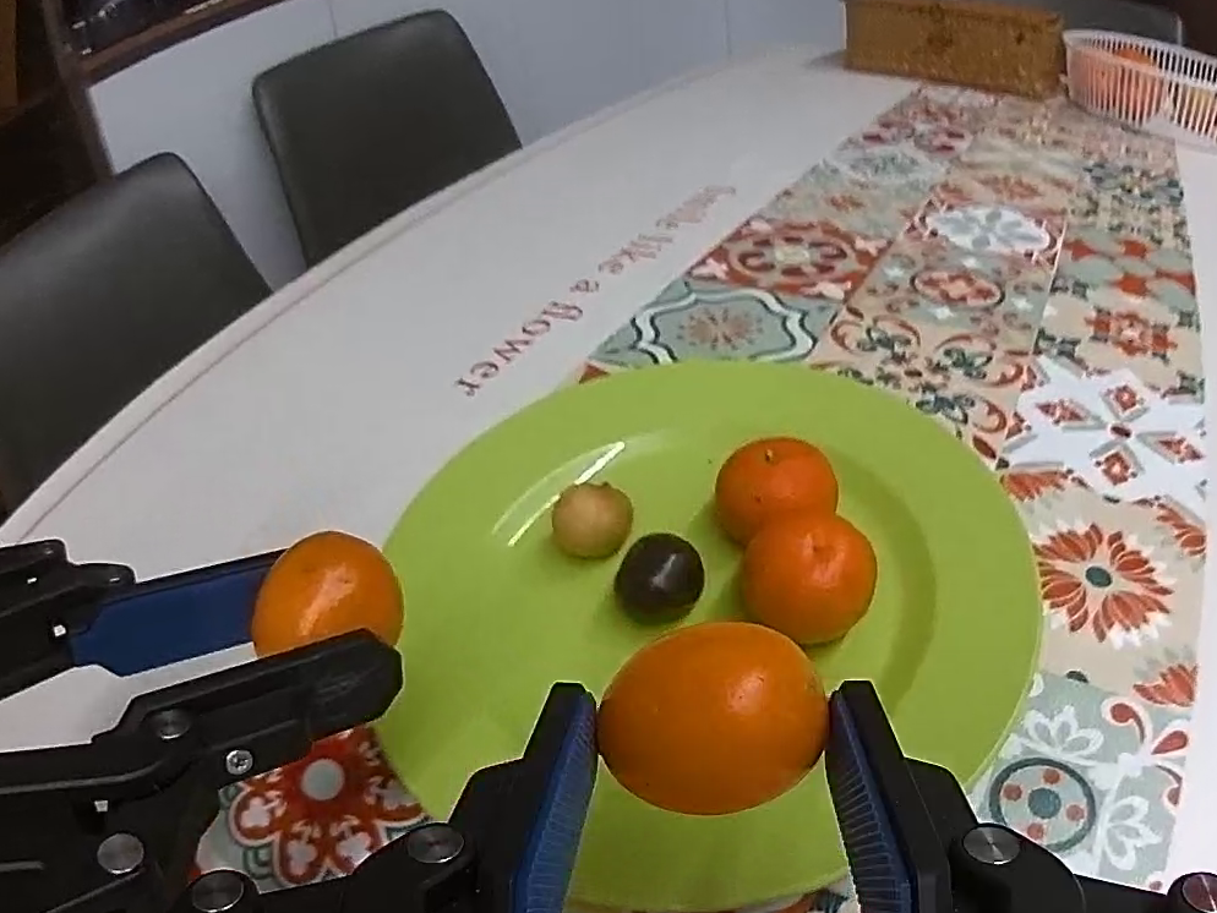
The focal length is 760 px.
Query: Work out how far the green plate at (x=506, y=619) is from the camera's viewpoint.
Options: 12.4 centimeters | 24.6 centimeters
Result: 24.6 centimeters
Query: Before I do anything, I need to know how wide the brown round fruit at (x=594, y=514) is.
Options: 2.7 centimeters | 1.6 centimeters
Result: 2.7 centimeters
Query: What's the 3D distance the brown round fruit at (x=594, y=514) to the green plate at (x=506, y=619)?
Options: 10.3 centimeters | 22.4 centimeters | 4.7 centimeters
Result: 4.7 centimeters
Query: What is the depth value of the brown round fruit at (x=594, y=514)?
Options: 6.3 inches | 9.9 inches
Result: 9.9 inches
